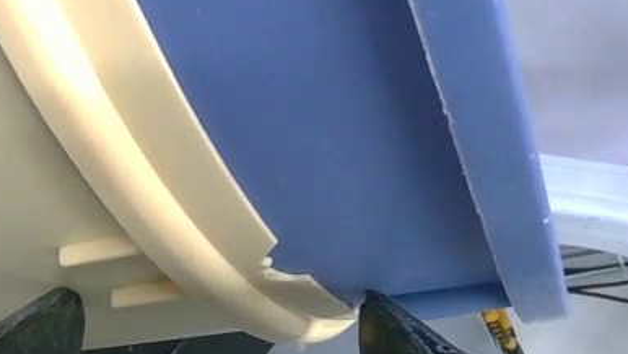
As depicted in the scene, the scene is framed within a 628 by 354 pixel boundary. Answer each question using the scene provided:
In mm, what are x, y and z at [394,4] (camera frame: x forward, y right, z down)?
(95, 10, -23)

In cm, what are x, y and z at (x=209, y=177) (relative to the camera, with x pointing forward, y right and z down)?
(11.2, -1.7, 0.0)

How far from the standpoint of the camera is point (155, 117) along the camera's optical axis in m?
0.104

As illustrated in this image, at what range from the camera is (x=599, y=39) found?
2.221ft

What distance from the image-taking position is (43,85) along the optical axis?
3.73 inches

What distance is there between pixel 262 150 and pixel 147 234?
0.92 inches

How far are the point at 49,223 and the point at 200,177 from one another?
0.034 metres

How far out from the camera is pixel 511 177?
0.362ft

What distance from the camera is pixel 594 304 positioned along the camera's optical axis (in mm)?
1019

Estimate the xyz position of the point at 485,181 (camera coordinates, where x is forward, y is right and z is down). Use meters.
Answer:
(0.111, 0.026, 0.001)

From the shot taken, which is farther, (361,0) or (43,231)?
(43,231)

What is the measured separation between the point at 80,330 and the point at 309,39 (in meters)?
0.080

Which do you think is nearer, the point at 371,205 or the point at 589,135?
the point at 371,205

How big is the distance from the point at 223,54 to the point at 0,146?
1.71 inches

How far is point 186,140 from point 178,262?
0.023 meters

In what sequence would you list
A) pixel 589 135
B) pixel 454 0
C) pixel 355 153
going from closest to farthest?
pixel 454 0 < pixel 355 153 < pixel 589 135

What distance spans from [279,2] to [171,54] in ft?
0.057

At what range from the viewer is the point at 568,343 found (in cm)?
105.1

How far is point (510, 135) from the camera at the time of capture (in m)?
0.105

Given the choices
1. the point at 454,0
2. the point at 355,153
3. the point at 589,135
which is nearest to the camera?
the point at 454,0

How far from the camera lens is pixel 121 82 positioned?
0.329ft

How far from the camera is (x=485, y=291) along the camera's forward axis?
0.447ft
